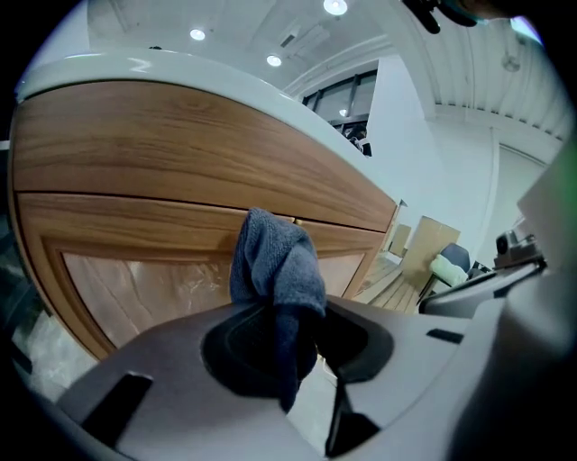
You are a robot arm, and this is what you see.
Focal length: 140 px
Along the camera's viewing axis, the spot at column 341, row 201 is 0.154 meters out.
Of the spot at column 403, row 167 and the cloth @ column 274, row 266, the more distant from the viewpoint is the spot at column 403, row 167.
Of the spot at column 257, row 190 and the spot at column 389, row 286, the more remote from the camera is the spot at column 389, row 286.
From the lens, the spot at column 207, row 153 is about 0.071 meters away.
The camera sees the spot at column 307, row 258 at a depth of 0.083 meters.
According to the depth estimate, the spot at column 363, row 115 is 2.403 meters from the camera.
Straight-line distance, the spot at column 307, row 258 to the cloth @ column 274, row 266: 0.021 meters.
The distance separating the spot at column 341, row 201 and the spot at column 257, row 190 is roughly 0.102 meters.
